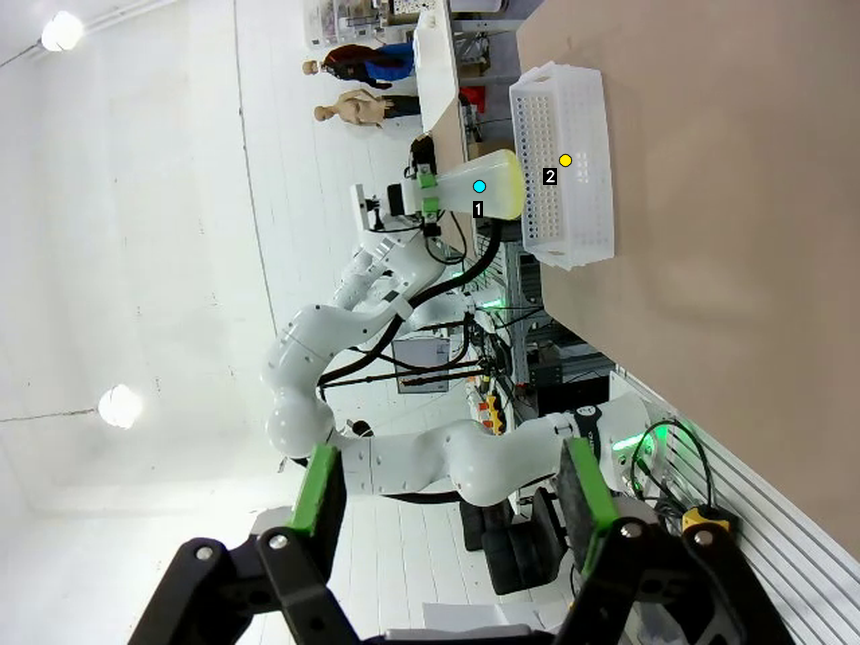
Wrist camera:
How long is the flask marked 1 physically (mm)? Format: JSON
{"value_mm": 120}
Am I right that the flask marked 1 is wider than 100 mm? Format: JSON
{"value": false}
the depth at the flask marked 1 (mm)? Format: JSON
{"value_mm": 659}
